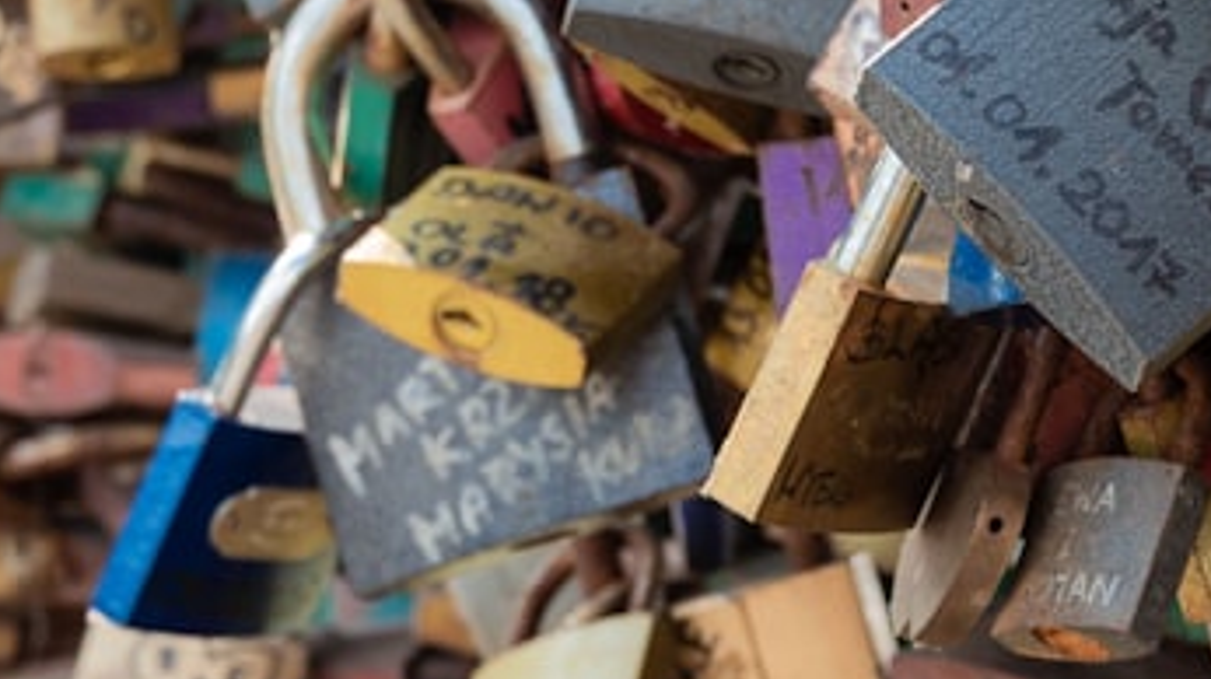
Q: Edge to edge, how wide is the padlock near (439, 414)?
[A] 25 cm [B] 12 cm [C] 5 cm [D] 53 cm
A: C
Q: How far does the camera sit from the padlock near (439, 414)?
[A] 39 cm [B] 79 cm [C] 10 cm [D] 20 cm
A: B
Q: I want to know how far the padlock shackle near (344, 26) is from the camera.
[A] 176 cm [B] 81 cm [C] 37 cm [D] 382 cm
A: B
